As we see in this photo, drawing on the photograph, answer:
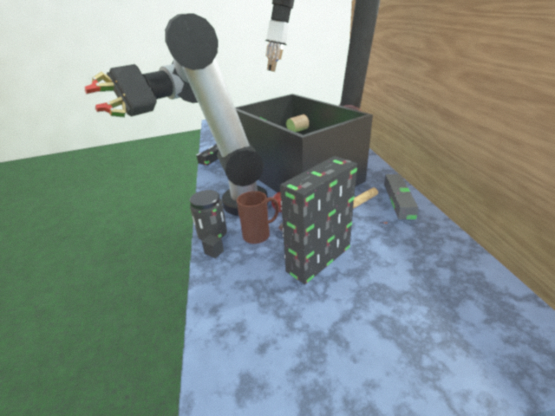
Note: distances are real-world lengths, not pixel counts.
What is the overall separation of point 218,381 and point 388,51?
131.3cm

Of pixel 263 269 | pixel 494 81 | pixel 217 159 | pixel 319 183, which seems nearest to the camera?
pixel 319 183

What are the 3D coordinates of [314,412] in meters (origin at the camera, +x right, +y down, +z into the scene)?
(0.054, 0.300, 0.457)

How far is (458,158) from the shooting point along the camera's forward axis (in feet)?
3.181

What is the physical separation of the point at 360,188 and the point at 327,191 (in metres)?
0.429

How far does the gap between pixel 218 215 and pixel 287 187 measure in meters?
0.268

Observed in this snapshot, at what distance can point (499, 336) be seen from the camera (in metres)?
0.539

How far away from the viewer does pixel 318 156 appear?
2.764 ft

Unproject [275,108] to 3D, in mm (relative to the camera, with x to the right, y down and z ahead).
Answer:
(-8, -361, 1138)

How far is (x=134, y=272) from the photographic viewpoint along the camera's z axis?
1832 mm

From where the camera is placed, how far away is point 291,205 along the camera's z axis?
0.578 meters

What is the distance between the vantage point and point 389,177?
956mm

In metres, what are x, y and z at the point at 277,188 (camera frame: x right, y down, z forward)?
(-0.001, -0.061, 0.985)

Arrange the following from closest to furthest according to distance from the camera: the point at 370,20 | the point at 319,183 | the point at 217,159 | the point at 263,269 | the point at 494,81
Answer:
the point at 319,183 < the point at 263,269 < the point at 494,81 < the point at 370,20 < the point at 217,159

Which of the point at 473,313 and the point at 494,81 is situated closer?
the point at 473,313

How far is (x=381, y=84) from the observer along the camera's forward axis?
4.500ft

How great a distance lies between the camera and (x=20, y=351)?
4.723 ft

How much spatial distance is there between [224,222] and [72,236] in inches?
74.48

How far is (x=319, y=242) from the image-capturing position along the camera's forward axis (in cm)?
64.1

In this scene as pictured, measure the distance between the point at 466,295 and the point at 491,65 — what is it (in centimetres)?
59.7

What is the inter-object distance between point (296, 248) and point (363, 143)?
0.462m
